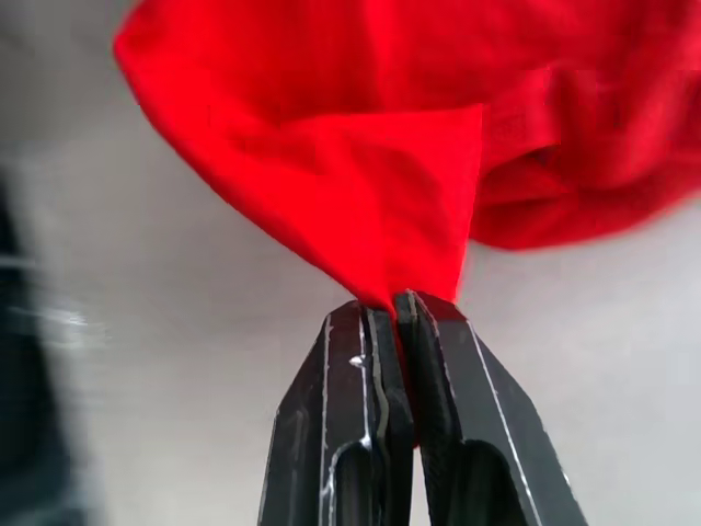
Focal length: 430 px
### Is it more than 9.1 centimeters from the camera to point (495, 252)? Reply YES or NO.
YES

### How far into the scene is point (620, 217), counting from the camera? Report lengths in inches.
Approximately 7.2 inches.

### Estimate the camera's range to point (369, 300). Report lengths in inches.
Its depth is about 3.4 inches.

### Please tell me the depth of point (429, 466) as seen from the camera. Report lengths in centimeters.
It's roughly 6.4 centimeters from the lens.

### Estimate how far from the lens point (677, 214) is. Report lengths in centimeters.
18.9 centimeters.

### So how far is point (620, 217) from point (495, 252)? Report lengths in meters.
Approximately 0.055 meters.

